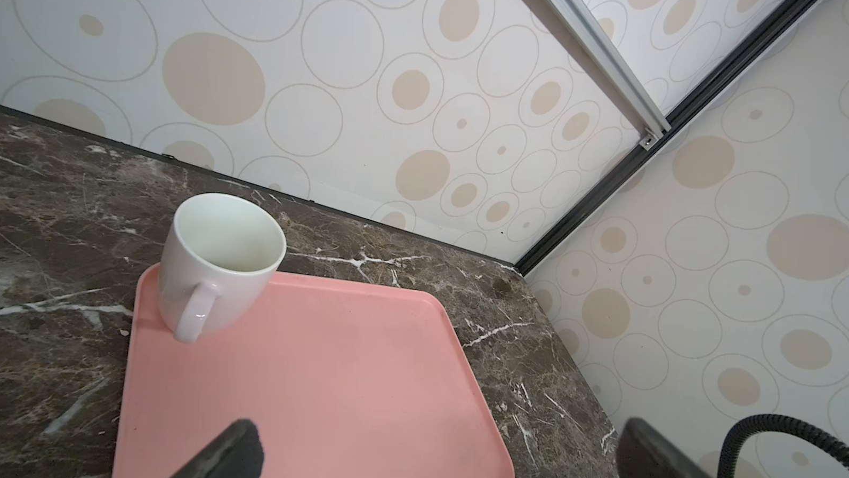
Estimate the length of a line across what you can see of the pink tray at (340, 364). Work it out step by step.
Physical span: about 39.1 cm
Edges: (123, 396), (504, 445)
Span in the image = sqrt((504 - 123)^2 + (445 - 396)^2) = 384 px
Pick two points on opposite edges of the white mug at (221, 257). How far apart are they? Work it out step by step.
Physical span: about 11.7 cm
Edges: (194, 342), (241, 198)
Span in the image = sqrt((241 - 194)^2 + (342 - 198)^2) = 151 px
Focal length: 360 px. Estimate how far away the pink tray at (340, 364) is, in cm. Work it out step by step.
Depth = focal length * physical span / span in the image = 360 * 39.1 / 384 = 36.7 cm
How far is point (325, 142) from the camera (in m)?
0.538
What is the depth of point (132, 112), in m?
0.416
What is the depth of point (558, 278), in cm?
90.8
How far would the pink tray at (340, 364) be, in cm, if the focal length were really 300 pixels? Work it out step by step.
Depth = focal length * physical span / span in the image = 300 * 39.1 / 384 = 30.5 cm
